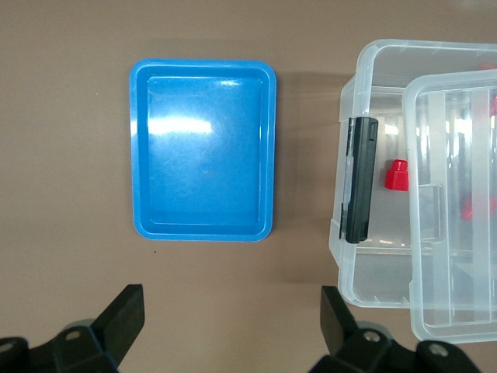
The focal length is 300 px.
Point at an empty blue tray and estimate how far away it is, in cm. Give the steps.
Position in the image: (203, 151)
Edge pixels: (202, 60), (202, 240)
Span in the image = 240 - 60 = 180 px
Actual span: about 33.2 cm
Distance from the camera = focal length * actual span / span in the image = 300 * 33.2 / 180 = 55.3 cm
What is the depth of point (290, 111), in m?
0.575
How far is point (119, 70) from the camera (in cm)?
55.9
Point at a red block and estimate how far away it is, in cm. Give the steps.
Position in the image: (398, 175)
Edge pixels: (396, 159), (396, 190)
Span in the image = 190 - 159 = 31 px
Actual span: about 5.9 cm
Distance from the camera = focal length * actual span / span in the image = 300 * 5.9 / 31 = 57.1 cm
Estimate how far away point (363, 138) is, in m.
0.411
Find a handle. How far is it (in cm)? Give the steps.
Position in the image: (359, 178)
Edge pixels: (353, 243), (364, 116)
Span in the image = sqrt((364 - 353)^2 + (243 - 116)^2) = 127 px
Actual span: about 17.9 cm
Distance from the camera = focal length * actual span / span in the image = 300 * 17.9 / 127 = 42.3 cm
